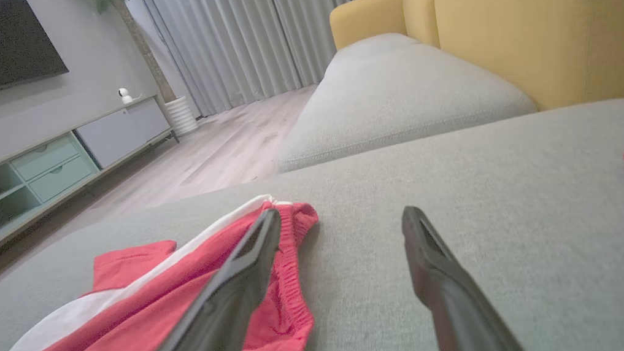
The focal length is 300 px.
Distance from camera: which is greater, the spot at pixel (529,96) or the spot at pixel (163,84)?
A) the spot at pixel (163,84)
B) the spot at pixel (529,96)
Answer: A) the spot at pixel (163,84)
Distance from camera: which is greater, the spot at pixel (476,114) or the spot at pixel (262,107)?
A) the spot at pixel (476,114)
B) the spot at pixel (262,107)
Answer: B) the spot at pixel (262,107)
Distance from camera: which is greater, the spot at pixel (295,347) or the spot at pixel (18,81)?
A) the spot at pixel (295,347)
B) the spot at pixel (18,81)
Answer: B) the spot at pixel (18,81)
Quick one: depth of the spot at pixel (130,69)?
A) 5 feet
B) 10 feet
Answer: B) 10 feet
Find the real distance, not the image one, between the spot at pixel (476,114) and the spot at pixel (262,107).
A) 10 feet
B) 5 feet
C) 18 feet
D) 35 feet
Answer: A) 10 feet
Can you estimate how far the spot at pixel (295,347) is from the spot at pixel (18,81)?
A) 43 feet
B) 9 feet
C) 20 feet
Answer: B) 9 feet
